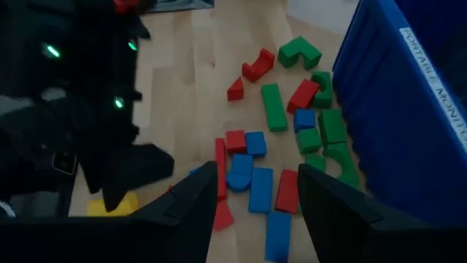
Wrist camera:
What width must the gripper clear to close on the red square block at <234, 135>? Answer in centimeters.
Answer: About 2.9 cm.
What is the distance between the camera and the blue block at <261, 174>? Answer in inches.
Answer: About 13.6 in.
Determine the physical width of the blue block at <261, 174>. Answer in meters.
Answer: About 0.029 m.
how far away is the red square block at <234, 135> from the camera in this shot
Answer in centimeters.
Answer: About 37.6 cm.
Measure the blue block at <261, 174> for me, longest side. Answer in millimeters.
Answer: About 62 mm.
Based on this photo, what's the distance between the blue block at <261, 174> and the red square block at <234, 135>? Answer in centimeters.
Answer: About 7.5 cm.
